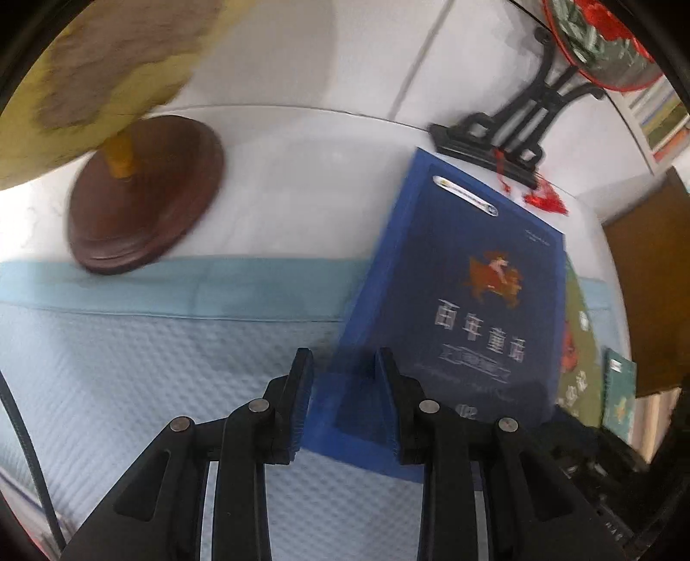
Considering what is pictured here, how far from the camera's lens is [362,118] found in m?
0.213

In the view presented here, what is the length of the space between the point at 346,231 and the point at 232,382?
0.110 meters

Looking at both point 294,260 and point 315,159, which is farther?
point 315,159

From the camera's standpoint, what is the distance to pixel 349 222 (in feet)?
0.547

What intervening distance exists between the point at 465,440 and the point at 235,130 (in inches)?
9.36

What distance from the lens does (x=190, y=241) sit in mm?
138

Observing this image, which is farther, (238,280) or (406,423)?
(238,280)

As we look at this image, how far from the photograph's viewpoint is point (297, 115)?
0.643 ft

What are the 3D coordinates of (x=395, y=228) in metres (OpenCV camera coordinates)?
(0.032, -0.035, 0.154)

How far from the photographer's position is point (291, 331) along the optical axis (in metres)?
0.131

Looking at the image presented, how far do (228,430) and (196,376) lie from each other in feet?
0.203

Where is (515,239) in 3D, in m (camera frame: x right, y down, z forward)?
(0.130, -0.036, 0.167)

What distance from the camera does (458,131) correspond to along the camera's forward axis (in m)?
0.209

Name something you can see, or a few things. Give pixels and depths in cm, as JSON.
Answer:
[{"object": "light blue mat", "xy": [151, 367], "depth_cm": 10.6}, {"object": "dark blue book", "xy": [470, 302], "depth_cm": 14.4}]

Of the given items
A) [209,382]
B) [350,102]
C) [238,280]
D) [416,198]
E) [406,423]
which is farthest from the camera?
[350,102]

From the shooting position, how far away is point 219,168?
15.6 centimetres

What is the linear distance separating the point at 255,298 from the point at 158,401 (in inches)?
3.03

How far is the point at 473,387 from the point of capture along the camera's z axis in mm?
127
